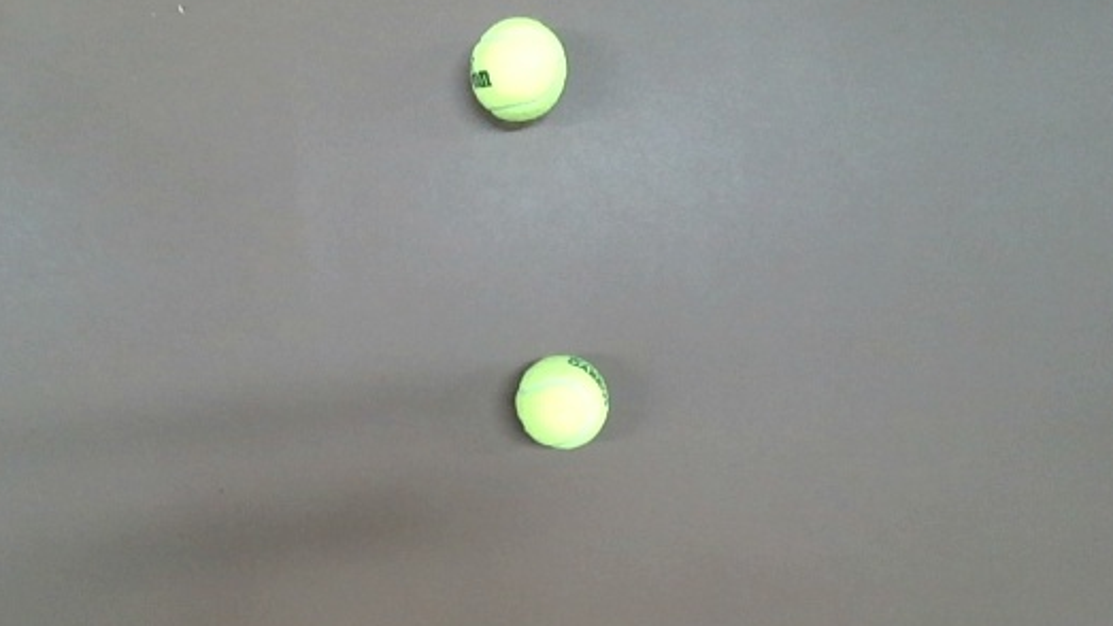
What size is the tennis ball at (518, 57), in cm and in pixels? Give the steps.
Actual span ≈ 6.8 cm
Endpoints: (518, 18), (518, 122)
Span in the image = 122 - 18 = 104 px
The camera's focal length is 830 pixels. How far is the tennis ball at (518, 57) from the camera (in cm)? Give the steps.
Distance from the camera = focal length * actual span / span in the image = 830 * 6.8 / 104 = 54.3 cm
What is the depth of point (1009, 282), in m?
0.616
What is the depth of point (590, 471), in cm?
64.8
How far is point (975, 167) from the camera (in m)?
0.605
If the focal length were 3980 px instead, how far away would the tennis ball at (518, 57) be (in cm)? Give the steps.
Distance from the camera = focal length * actual span / span in the image = 3980 * 6.8 / 104 = 260.2 cm
